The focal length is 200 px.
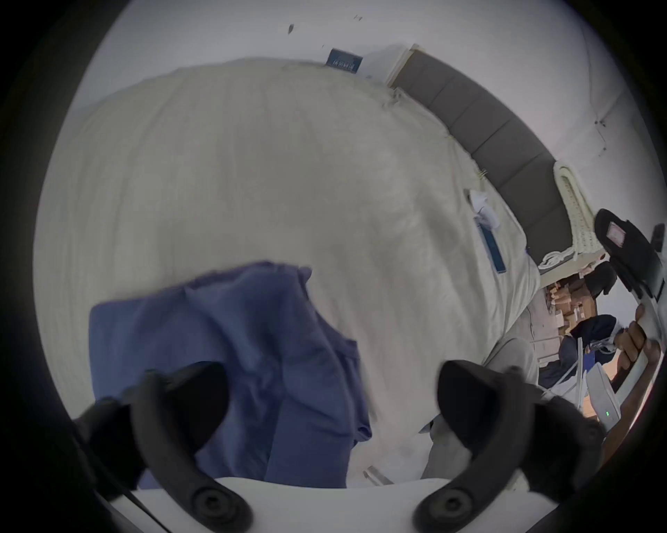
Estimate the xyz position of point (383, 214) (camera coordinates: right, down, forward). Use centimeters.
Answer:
(7.3, -7.8, 27.8)

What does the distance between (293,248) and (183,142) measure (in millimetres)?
247

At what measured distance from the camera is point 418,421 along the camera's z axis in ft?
0.592

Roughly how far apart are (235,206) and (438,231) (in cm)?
32.3

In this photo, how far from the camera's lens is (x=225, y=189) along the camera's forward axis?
20.1 centimetres

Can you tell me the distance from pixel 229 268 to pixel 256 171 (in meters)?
0.135

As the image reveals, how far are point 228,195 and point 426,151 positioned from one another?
19.64 inches

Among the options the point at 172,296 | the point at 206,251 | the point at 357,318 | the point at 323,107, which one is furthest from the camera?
the point at 323,107

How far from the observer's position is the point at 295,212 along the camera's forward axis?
224 mm

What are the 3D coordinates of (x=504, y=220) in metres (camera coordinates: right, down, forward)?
(0.548, -0.150, 0.467)

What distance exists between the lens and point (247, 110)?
268 mm

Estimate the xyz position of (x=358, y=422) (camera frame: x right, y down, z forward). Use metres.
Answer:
(0.024, 0.153, 0.154)

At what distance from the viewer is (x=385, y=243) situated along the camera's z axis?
25.9cm

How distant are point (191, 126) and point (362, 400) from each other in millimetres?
452

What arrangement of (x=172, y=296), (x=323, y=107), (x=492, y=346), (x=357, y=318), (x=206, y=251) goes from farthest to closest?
(x=323, y=107) → (x=492, y=346) → (x=357, y=318) → (x=206, y=251) → (x=172, y=296)

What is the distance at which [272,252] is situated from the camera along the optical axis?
19.7 centimetres

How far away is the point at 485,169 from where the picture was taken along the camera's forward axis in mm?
503

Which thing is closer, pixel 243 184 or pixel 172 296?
pixel 172 296

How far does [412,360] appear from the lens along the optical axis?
20.9 centimetres

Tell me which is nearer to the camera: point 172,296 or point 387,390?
point 172,296

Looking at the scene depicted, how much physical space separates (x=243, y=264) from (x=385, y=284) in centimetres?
16.2

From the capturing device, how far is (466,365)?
0.218 feet

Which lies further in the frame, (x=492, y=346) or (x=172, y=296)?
(x=492, y=346)
